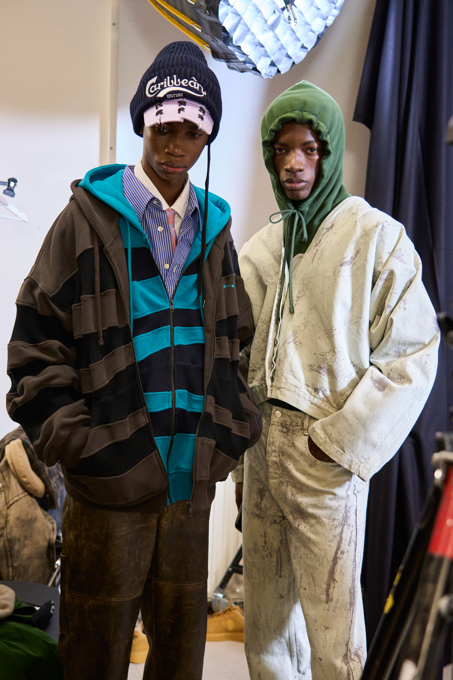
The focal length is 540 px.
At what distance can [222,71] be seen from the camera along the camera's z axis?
6.80 feet

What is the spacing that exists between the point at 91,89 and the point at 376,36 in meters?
1.08

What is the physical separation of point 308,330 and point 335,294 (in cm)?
11

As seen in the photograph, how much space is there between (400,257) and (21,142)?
1.63 metres

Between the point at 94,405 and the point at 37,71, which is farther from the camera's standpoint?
the point at 37,71

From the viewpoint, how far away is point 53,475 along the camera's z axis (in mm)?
1939

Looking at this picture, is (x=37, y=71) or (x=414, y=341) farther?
(x=37, y=71)

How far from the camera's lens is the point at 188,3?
1682 millimetres

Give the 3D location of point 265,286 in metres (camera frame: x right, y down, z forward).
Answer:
(0.10, -0.14, 1.41)

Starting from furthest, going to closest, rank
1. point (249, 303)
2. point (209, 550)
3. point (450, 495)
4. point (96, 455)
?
point (209, 550), point (249, 303), point (96, 455), point (450, 495)

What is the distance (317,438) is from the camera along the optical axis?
46.4 inches

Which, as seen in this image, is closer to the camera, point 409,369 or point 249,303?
point 409,369

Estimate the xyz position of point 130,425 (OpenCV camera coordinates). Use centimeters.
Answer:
(-19, 17, 105)

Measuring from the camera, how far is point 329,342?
1.22 meters

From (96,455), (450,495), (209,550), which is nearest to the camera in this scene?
(450,495)

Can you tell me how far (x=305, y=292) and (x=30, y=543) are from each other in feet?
4.19

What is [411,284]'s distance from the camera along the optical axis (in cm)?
117

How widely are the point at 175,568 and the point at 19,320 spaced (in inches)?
23.9

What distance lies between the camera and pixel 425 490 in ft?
6.02

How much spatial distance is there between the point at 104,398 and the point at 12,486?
3.29ft

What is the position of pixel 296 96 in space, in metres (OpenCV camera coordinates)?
(0.16, -0.56, 1.22)

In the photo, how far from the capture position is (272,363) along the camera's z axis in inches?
50.9

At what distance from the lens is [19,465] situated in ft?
5.97
